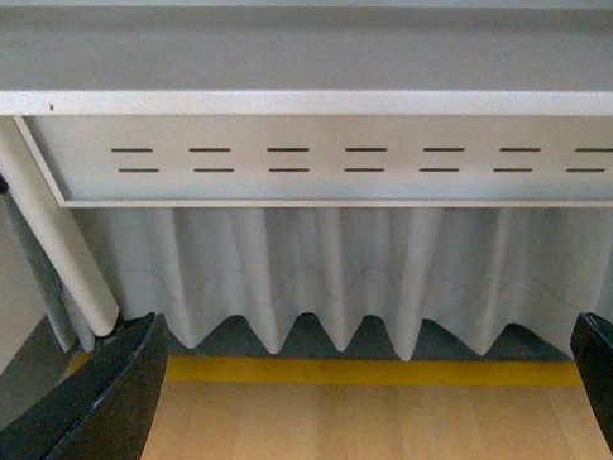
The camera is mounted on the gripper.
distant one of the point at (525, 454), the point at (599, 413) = the point at (525, 454)
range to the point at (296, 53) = 42.2 centimetres
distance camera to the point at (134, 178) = 56.7 centimetres
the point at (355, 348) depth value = 83.0 centimetres
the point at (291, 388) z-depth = 78.1 centimetres
